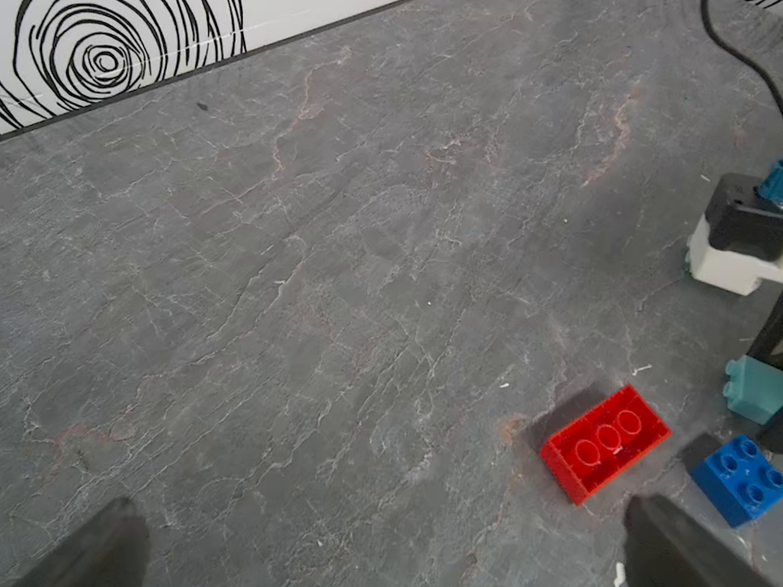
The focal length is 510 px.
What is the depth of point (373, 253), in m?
0.385
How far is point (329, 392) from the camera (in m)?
0.315
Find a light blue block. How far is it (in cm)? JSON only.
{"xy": [763, 386], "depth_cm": 30.9}
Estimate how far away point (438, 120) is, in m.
0.488
